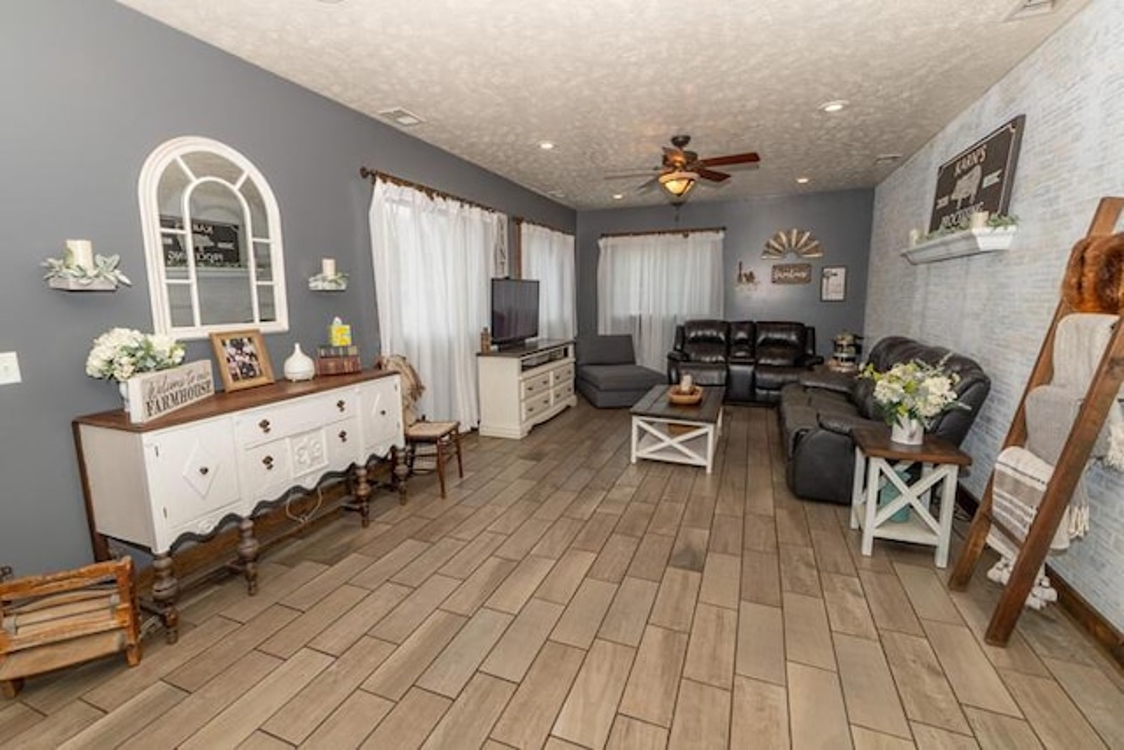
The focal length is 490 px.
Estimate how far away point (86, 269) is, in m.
1.996
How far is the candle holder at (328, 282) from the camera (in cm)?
320.3
